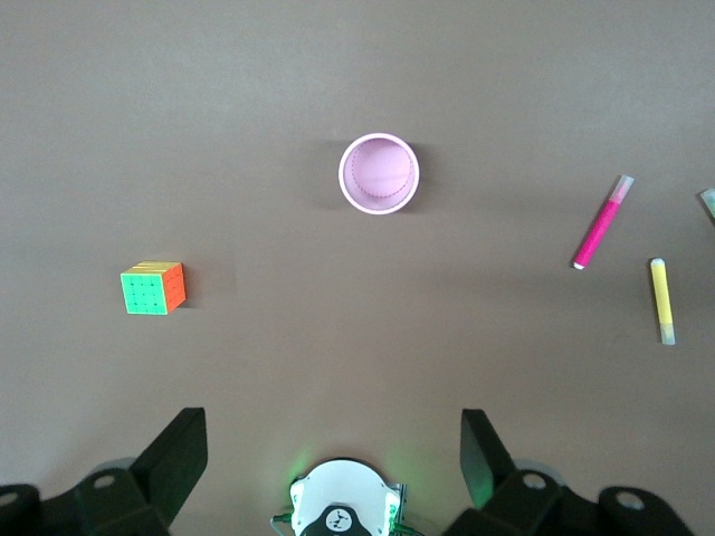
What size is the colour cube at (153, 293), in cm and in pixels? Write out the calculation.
Actual span ≈ 7.6 cm
Edges: (153, 261), (153, 314)
Span in the image = 314 − 261 = 53 px
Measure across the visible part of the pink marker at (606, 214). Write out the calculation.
Actual span ≈ 13.3 cm
Edges: (577, 268), (628, 177)
Span in the image = √((628 − 577)² + (268 − 177)²) = 104 px
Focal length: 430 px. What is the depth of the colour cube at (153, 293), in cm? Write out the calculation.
Depth = focal length × actual span ÷ span in the image = 430 × 7.6 ÷ 53 = 61.7 cm
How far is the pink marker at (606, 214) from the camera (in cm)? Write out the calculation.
Depth = focal length × actual span ÷ span in the image = 430 × 13.3 ÷ 104 = 55.0 cm
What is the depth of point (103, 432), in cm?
74.9
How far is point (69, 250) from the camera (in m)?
0.646
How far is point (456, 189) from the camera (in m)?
0.577
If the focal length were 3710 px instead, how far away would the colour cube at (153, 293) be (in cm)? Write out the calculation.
Depth = focal length × actual span ÷ span in the image = 3710 × 7.6 ÷ 53 = 532.0 cm
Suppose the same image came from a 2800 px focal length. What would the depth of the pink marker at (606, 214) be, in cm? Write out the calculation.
Depth = focal length × actual span ÷ span in the image = 2800 × 13.3 ÷ 104 = 358.1 cm
